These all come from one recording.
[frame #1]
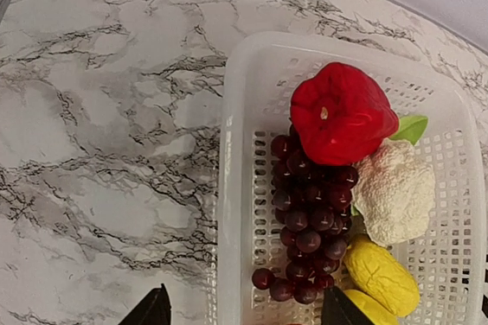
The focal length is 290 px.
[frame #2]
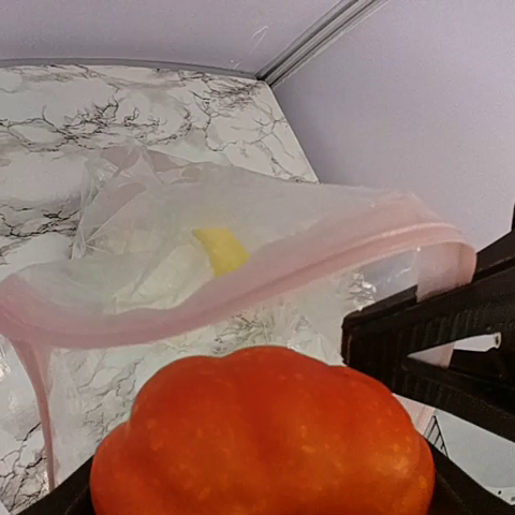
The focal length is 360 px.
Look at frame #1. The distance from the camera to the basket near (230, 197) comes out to 17 cm.
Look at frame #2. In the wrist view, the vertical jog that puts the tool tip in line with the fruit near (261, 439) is 3 cm up.
